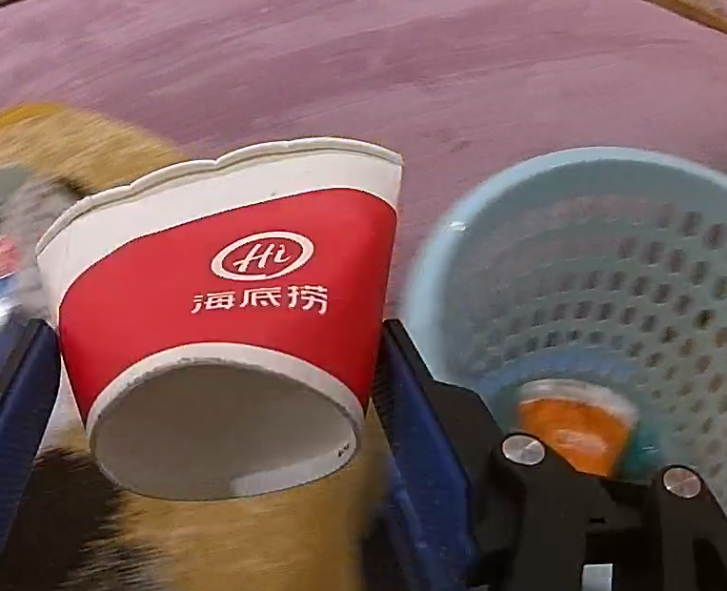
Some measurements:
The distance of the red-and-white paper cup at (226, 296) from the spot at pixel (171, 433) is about 1.1 in.
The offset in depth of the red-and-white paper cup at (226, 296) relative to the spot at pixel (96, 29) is -34.4 in.
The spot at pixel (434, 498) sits 3.5 in from the camera.
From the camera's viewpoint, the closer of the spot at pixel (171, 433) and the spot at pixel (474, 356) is the spot at pixel (171, 433).
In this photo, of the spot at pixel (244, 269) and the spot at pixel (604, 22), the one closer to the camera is the spot at pixel (244, 269).
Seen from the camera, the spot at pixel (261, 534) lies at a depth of 7.5 in.
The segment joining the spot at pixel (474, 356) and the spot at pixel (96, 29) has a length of 39.4 in.
